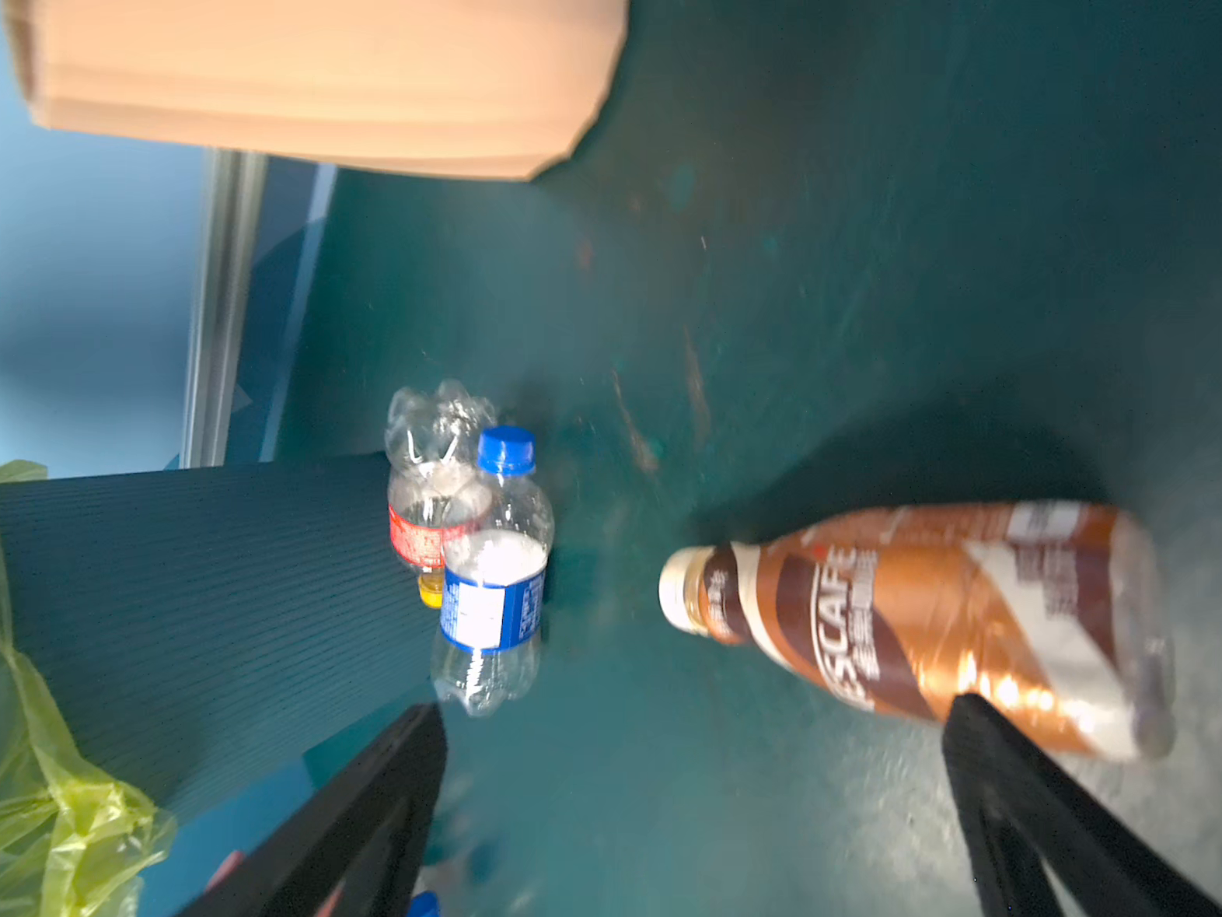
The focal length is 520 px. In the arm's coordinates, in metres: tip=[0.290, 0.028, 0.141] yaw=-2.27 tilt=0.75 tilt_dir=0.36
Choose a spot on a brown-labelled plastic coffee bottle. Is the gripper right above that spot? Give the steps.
Brown-labelled plastic coffee bottle: pixel (935, 623)
Going straight down, the gripper lands at: (837, 583)
Gap right in the picture ≈ 0.028 m
Gap up in the picture ≈ -0.001 m
Picture right, in the arm's axes = (cos(yaw), sin(yaw)) = (cos(-2.27), sin(-2.27)) = (-0.644, -0.765)
Picture up, in the arm's axes = (-sin(yaw), cos(yaw)) = (0.765, -0.644)
Move = gap right × picture right + gap up × picture up = 0.028 × (-0.644, -0.765) + (-0.001) × (0.765, -0.644) = (-0.019, -0.021) m
Target = tip + move = (0.290, 0.028) + (-0.019, -0.021) = (0.271, 0.007) m
Length of the move = √((-0.019)² + (-0.021)²) = 0.028 m
Lined up (within 0.02 m)? 0.028 ≥ 0.02, so no
